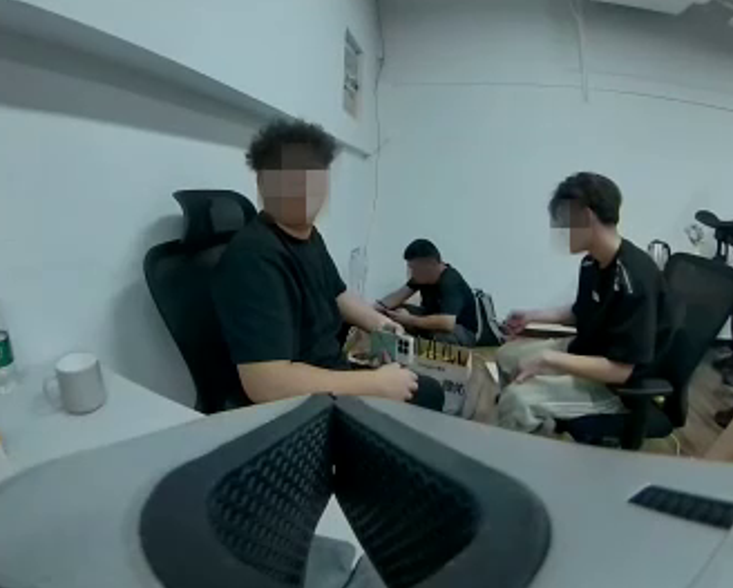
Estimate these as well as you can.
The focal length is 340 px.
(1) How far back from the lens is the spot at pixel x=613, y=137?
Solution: 230.5 cm
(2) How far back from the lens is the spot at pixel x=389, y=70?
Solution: 250.0 cm
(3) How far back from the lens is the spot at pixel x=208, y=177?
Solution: 105.4 cm
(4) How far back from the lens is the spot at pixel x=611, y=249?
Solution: 97.8 cm
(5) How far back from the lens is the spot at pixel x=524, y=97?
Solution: 236.0 cm
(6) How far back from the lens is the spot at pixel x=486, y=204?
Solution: 265.2 cm
